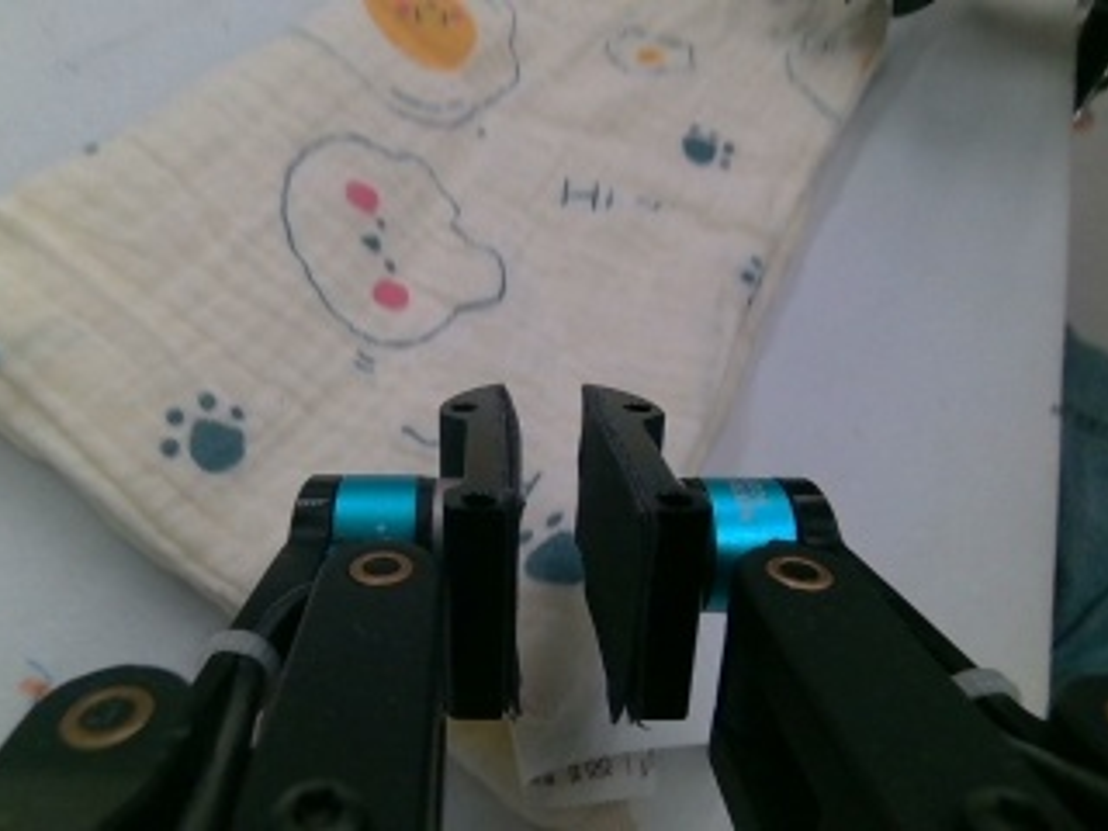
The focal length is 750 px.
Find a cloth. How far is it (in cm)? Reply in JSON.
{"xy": [469, 199], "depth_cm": 18.6}
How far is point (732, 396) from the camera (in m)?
0.17
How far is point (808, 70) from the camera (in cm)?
24.6
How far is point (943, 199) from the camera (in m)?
0.23
